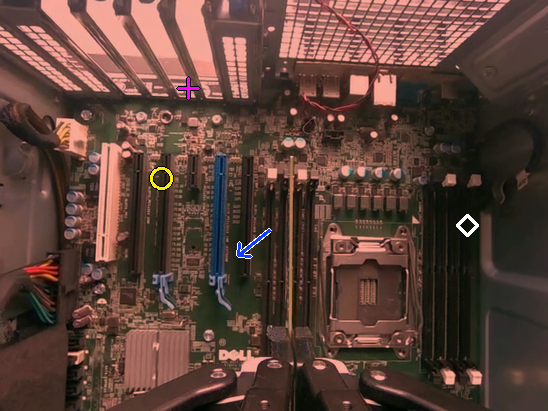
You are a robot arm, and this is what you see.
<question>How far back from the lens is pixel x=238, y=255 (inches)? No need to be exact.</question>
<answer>10</answer>
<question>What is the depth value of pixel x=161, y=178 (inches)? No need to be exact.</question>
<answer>10</answer>
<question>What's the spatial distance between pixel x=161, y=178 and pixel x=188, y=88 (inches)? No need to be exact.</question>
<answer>3</answer>
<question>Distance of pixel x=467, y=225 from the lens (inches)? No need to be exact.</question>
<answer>11</answer>
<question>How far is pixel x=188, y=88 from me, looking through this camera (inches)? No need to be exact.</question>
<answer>9</answer>
